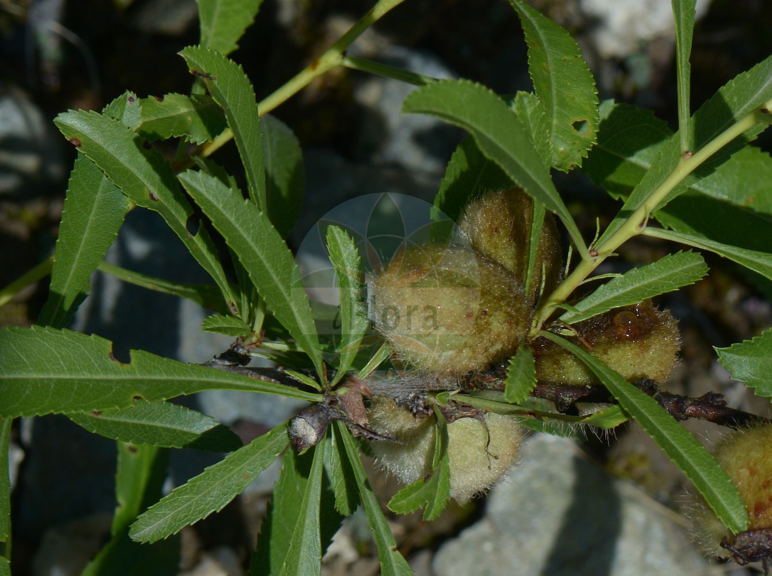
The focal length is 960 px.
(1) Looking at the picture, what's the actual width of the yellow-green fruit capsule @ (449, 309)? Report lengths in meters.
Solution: That'd be about 0.016 meters.
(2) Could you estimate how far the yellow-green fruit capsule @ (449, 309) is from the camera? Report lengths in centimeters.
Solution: Approximately 11.6 centimeters.
